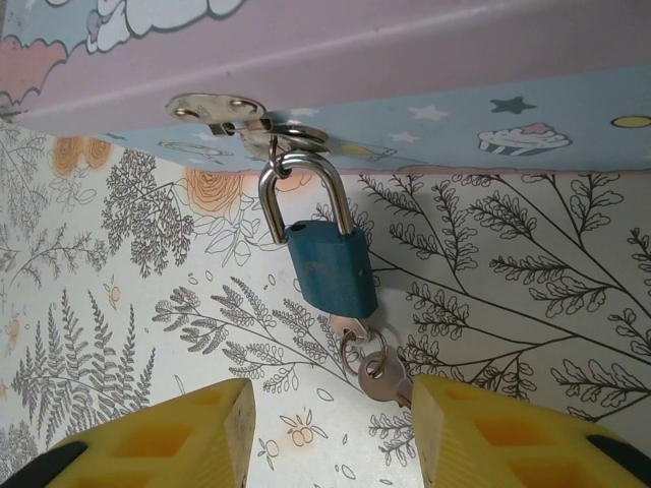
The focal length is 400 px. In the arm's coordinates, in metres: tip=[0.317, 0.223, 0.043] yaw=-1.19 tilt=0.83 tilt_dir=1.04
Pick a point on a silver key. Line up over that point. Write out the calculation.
Silver key: at (390, 385)
Going straight down, the gripper lands at: (388, 377)
Gap right in the image ~ 0.001 m
Gap up in the image ~ -0.001 m
Image right, in the arm's axes = (cos(yaw), sin(yaw)) = (cos(-1.19), sin(-1.19)) = (0.372, -0.928)
Image up, in the arm's axes = (-sin(yaw), cos(yaw)) = (0.928, 0.372)
Move = gap right * image right + gap up * image up = 0.001 * (0.372, -0.928) + (-0.001) * (0.928, 0.372) = (-0.001, -0.001) m
New position = tip + move = (0.317, 0.223) + (-0.001, -0.001) = (0.316, 0.222) m
Distance to move = sqrt((-0.001)**2 + (-0.001)**2) = 0.001 m
Lined up already (within 0.02 m)? 0.001 < 0.02, so yes
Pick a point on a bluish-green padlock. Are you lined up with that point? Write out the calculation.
Bluish-green padlock: at (331, 261)
Going straight down, the gripper lands at: (388, 377)
Gap right in the image ~ -0.003 m
Gap up in the image ~ 0.032 m
Image right, in the arm's axes = (cos(yaw), sin(yaw)) = (cos(-1.19), sin(-1.19)) = (0.372, -0.928)
Image up, in the arm's axes = (-sin(yaw), cos(yaw)) = (0.928, 0.372)
Move = gap right * image right + gap up * image up = -0.003 * (0.372, -0.928) + 0.032 * (0.928, 0.372) = (0.029, 0.015) m
New position = tip + move = (0.317, 0.223) + (0.029, 0.015) = (0.346, 0.238) m
Distance to move = sqrt(0.029**2 + 0.015**2) = 0.033 m
Lined up (within 0.02 m)? 0.033 >= 0.02, so no
